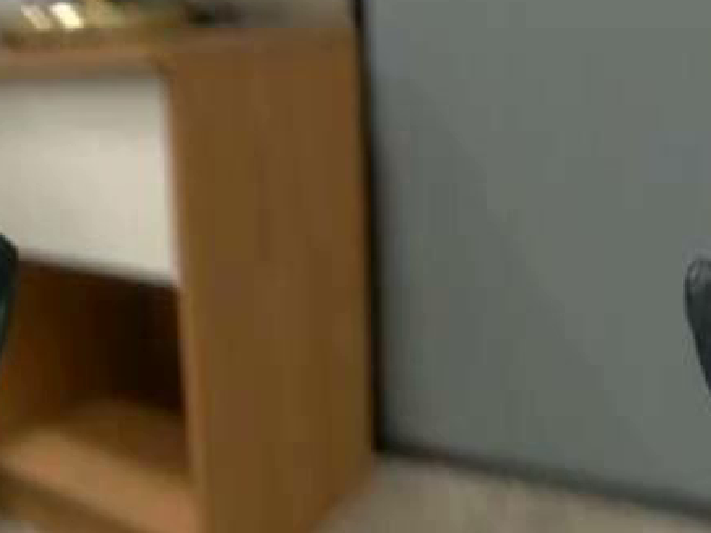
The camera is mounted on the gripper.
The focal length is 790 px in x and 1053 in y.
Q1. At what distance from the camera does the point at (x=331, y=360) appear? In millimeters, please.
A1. Looking through the camera, the point at (x=331, y=360) is about 899 mm away.

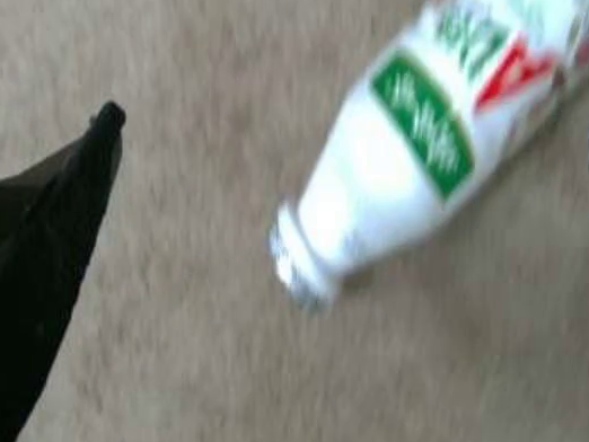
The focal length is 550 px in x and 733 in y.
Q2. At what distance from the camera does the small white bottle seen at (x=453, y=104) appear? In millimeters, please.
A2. Looking through the camera, the small white bottle seen at (x=453, y=104) is about 189 mm away.

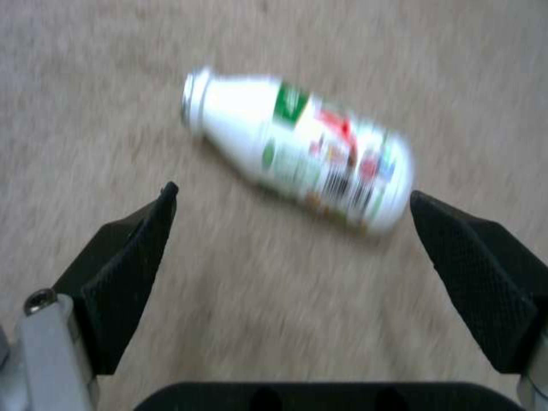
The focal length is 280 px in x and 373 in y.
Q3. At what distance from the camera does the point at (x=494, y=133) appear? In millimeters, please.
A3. Looking through the camera, the point at (x=494, y=133) is about 288 mm away.

